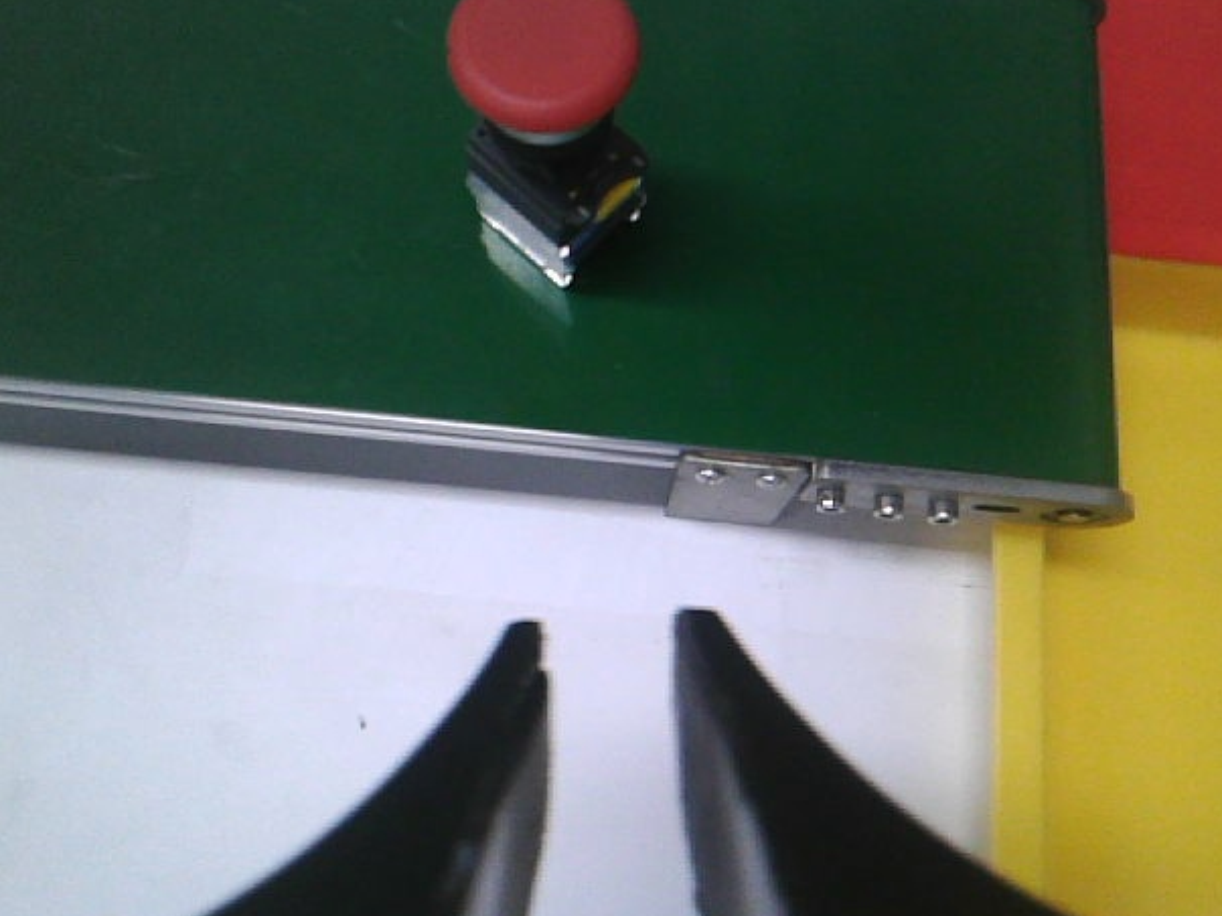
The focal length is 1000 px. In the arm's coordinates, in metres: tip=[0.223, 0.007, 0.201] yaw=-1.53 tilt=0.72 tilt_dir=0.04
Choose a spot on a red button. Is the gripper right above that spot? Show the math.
Red button: pixel (544, 43)
Going straight down, the gripper lands at: (637, 754)
Gap right in the picture: about -0.014 m
Gap up in the picture: about 0.124 m
Picture right, in the arm's axes = (cos(yaw), sin(yaw)) = (cos(-1.53), sin(-1.53)) = (0.041, -0.999)
Picture up, in the arm's axes = (-sin(yaw), cos(yaw)) = (0.999, 0.041)
Move = gap right * picture right + gap up * picture up = -0.014 * (0.041, -0.999) + 0.124 * (0.999, 0.041) = (0.123, 0.019) m
New position = tip + move = (0.223, 0.007) + (0.123, 0.019) = (0.346, 0.026) m
Distance to move = sqrt(0.123^2 + 0.019^2) = 0.124 m
Lined up (within 0.02 m)? 0.124 >= 0.02, so no
